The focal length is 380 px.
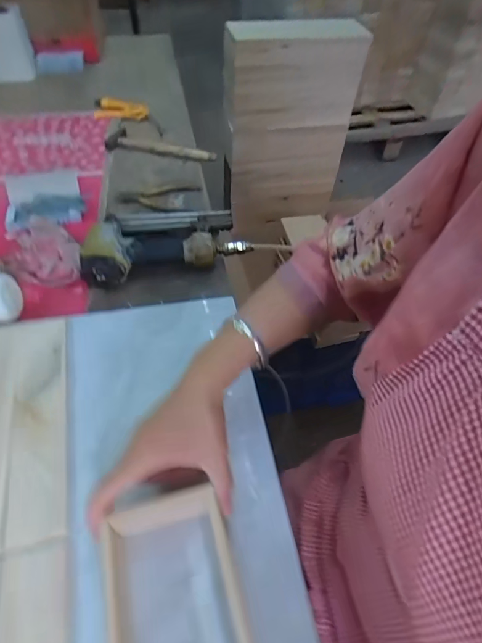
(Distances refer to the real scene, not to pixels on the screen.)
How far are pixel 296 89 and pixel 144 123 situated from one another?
365mm

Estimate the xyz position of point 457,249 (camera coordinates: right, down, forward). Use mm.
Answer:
(128, -42, 227)

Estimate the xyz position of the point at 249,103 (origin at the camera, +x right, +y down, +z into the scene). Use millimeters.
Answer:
(18, -461, 817)

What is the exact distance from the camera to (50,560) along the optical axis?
0.351m

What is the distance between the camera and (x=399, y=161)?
2183mm

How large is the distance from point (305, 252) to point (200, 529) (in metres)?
0.297

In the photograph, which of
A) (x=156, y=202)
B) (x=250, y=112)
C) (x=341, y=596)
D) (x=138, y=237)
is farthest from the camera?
(x=250, y=112)

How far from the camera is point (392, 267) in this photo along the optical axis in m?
0.298

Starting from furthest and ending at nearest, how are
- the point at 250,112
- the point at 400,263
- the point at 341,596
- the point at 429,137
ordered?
the point at 429,137
the point at 250,112
the point at 341,596
the point at 400,263

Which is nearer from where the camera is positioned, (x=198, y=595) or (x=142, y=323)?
(x=198, y=595)

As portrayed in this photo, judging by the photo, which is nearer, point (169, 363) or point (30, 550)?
point (30, 550)

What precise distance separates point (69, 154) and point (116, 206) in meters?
0.204

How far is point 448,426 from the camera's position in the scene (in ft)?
0.710

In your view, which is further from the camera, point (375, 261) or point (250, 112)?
point (250, 112)

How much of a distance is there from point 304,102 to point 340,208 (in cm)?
34.7

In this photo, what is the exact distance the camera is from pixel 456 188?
246mm

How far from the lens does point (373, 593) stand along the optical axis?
374 mm

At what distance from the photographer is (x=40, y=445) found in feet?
1.363

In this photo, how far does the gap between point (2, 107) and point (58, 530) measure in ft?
4.080

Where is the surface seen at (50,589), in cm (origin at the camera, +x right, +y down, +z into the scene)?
(-16.8, 23.5, 33.8)

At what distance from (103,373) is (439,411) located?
1.230 ft

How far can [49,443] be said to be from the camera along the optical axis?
417 mm

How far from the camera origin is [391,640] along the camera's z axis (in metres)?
0.353
